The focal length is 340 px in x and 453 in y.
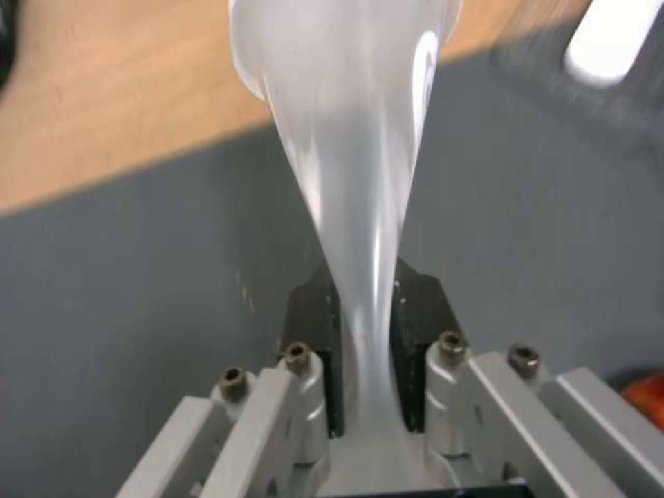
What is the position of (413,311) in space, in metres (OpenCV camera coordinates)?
(0.027, 0.015, 0.111)

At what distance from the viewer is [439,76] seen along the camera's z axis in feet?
0.767

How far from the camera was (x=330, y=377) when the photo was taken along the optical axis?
0.102 metres

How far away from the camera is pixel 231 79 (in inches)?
10.19

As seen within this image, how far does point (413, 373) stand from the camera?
0.104 metres

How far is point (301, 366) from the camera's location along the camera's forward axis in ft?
0.311

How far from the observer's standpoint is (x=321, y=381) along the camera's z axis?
9.5cm

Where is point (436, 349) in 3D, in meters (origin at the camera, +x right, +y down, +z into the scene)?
(0.031, 0.021, 0.098)

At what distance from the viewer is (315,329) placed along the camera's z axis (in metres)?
0.107

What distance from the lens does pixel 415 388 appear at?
0.104 metres

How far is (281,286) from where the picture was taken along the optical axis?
0.202 m
